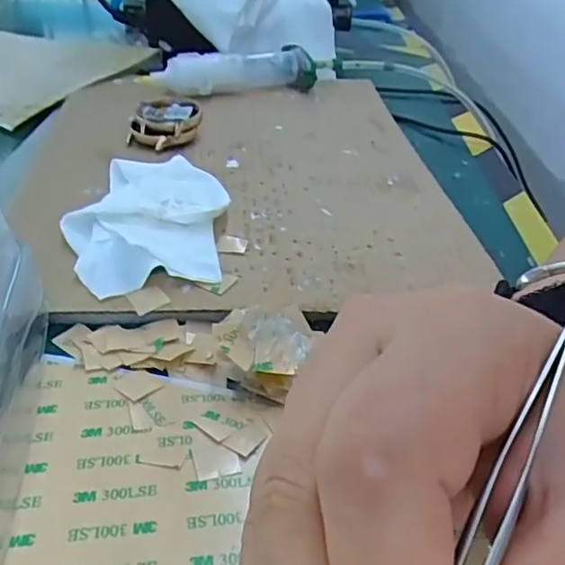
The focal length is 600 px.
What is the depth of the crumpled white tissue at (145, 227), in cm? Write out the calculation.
Endpoints: (59, 227), (213, 227)
Actual span: about 8.0 cm
Span in the image = 213 - 59 = 154 px
Distance = focal length * actual span / span in the image = 600 * 8.0 / 154 = 31.2 cm
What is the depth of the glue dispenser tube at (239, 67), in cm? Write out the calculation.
Endpoints: (142, 80), (316, 72)
Actual span: about 14.2 cm
Span in the image = sqrt((316 - 142)^2 + (80 - 72)^2) = 174 px
Distance = focal length * actual span / span in the image = 600 * 14.2 / 174 = 49.0 cm
